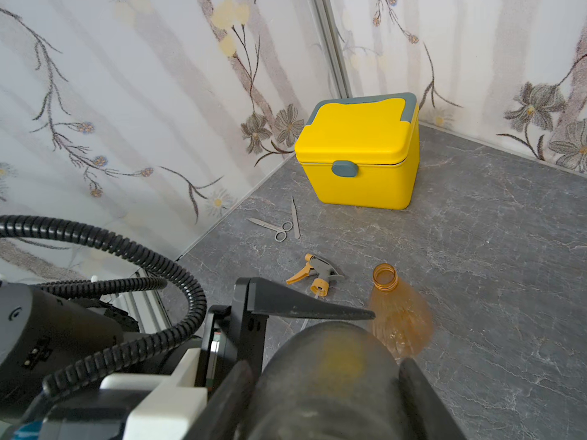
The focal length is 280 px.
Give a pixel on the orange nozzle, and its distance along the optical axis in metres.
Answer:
(316, 275), 0.540 metres

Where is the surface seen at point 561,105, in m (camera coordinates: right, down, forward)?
(0.455, -0.181, 0.435)

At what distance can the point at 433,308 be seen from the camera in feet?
1.391

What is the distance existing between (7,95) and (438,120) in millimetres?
824

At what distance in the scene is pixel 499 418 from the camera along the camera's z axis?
0.323 metres

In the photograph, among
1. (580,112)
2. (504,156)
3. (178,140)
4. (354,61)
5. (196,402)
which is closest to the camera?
(196,402)

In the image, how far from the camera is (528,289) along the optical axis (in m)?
0.383

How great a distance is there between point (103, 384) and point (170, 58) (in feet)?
2.000

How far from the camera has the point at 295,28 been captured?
27.42 inches

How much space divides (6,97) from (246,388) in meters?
0.644

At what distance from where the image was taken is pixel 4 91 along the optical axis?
1.622 feet

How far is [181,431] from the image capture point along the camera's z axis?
103 mm

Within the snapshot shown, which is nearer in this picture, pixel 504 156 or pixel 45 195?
pixel 504 156

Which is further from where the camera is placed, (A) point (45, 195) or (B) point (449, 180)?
(A) point (45, 195)

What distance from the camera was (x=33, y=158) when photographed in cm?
54.9

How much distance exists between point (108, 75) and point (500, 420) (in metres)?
0.796

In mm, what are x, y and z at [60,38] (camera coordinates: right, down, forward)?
(-377, -276, 498)

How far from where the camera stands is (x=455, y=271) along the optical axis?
1.441 feet
